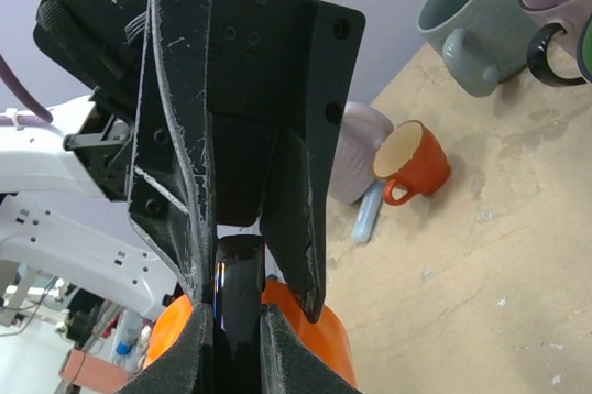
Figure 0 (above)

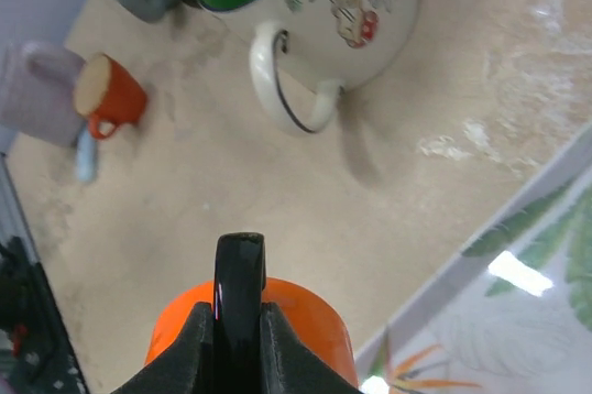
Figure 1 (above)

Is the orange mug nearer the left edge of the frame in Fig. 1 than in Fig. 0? yes
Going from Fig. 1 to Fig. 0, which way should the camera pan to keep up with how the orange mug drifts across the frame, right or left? right
